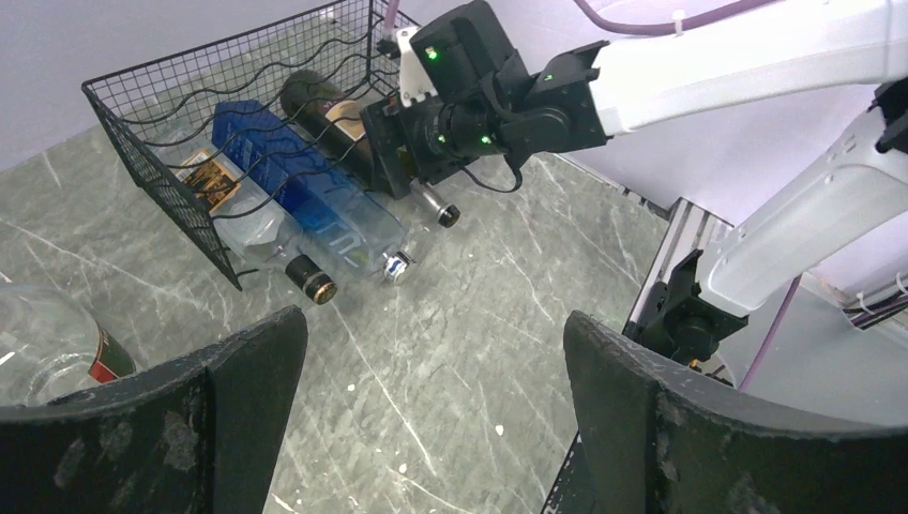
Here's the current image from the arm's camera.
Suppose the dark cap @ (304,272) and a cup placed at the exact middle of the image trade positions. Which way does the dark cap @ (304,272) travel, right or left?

Right.

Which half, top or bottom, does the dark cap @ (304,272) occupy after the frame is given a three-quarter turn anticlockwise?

Top.

